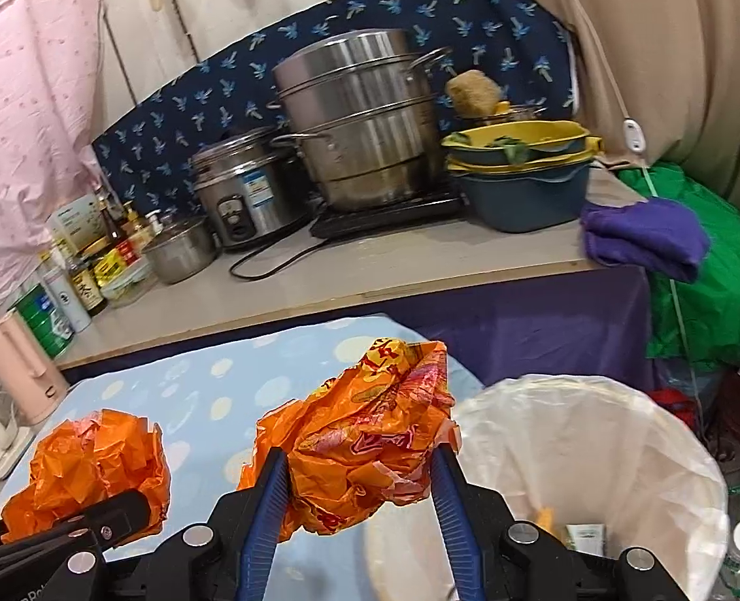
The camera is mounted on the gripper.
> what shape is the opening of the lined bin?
The bin's opening is round.
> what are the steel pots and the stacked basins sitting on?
They're on a long countertop in what looks like a home kitchen area.
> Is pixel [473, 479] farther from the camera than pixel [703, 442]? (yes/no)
No
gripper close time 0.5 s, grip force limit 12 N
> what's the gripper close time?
0.5 s
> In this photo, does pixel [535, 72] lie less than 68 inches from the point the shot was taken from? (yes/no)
Yes
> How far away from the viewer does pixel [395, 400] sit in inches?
4.3 inches
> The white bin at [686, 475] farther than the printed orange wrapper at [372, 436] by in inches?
3.8 inches
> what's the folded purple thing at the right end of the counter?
a purple cloth
